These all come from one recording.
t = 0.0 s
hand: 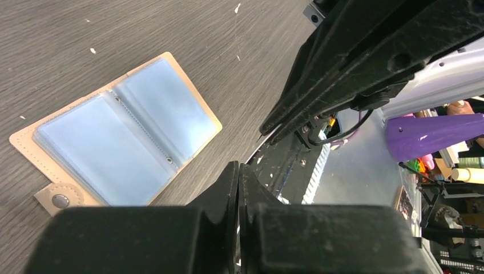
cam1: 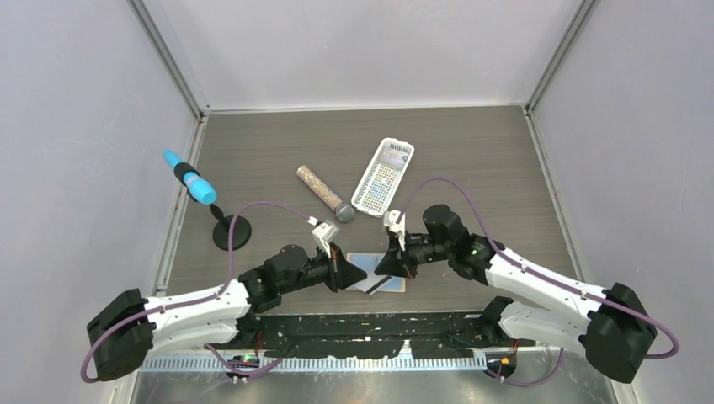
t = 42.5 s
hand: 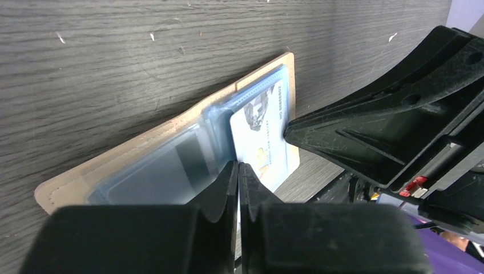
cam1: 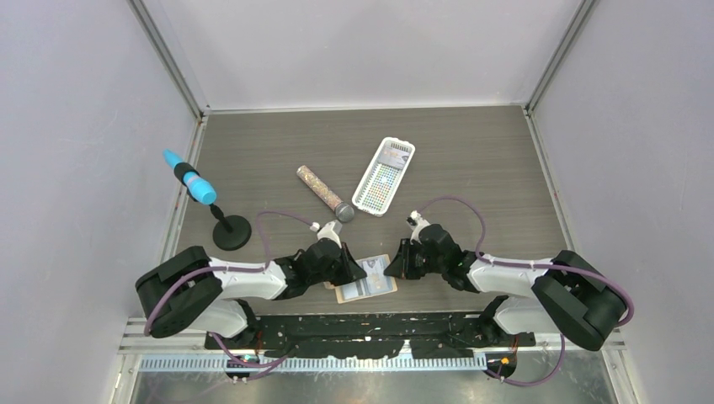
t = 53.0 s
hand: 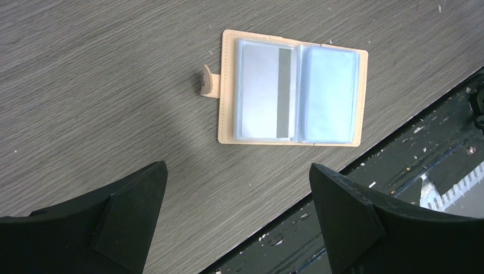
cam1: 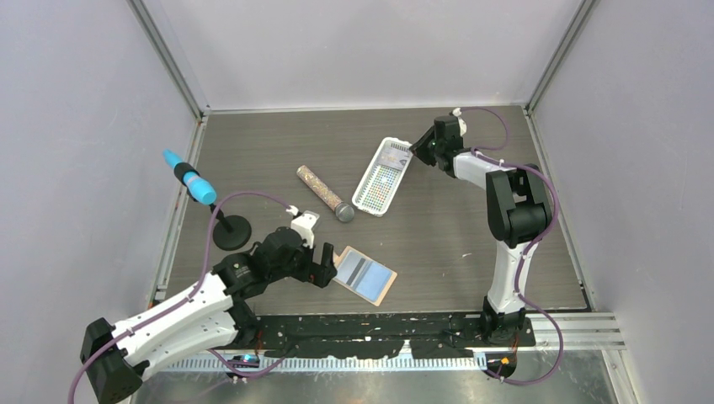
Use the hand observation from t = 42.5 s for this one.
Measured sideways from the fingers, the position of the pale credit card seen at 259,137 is 1.6 centimeters right.
